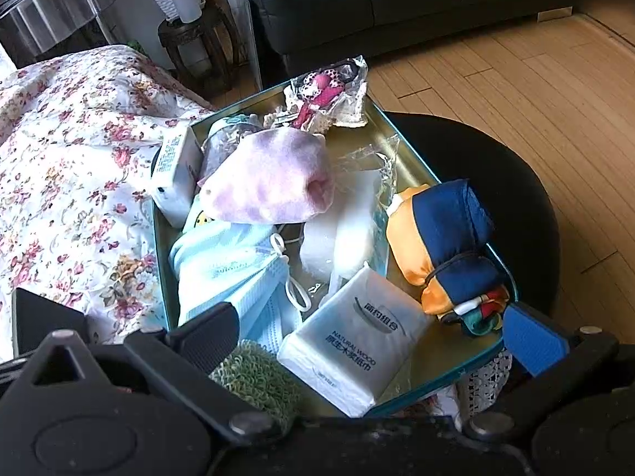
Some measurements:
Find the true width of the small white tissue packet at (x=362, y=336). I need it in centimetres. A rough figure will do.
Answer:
5 centimetres
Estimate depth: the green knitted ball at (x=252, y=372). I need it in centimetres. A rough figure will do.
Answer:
18 centimetres
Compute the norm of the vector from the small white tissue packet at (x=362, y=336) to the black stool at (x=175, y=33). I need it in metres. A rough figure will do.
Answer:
1.01 metres
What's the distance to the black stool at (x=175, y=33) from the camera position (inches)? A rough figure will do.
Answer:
35 inches
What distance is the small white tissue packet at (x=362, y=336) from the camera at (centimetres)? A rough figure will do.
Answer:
19 centimetres
